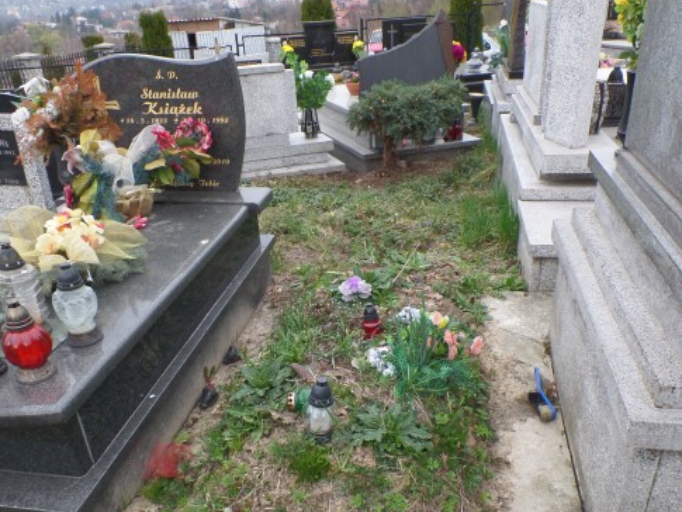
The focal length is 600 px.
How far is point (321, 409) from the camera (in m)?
2.238
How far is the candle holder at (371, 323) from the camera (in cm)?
306.4
